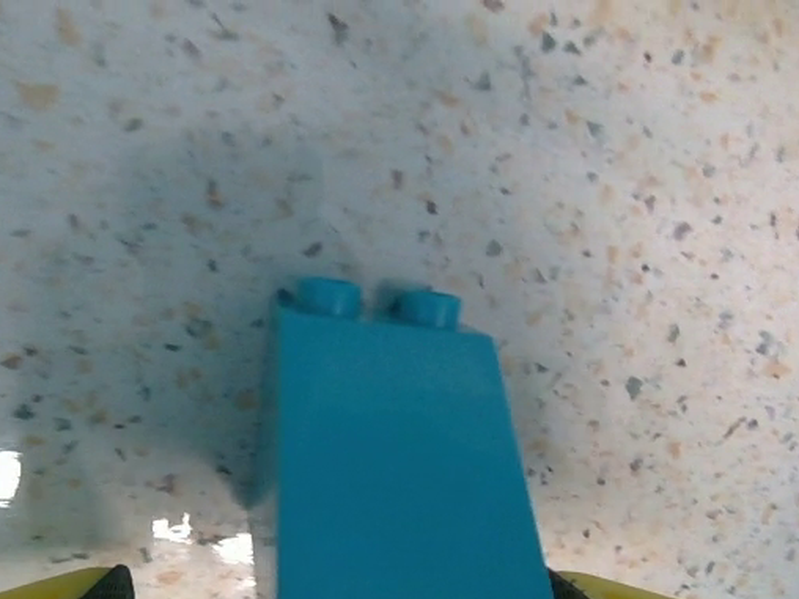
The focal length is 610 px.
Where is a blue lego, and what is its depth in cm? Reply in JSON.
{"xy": [393, 519], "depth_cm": 6.8}
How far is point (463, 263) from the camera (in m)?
0.102
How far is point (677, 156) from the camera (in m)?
0.103
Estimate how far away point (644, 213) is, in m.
0.104
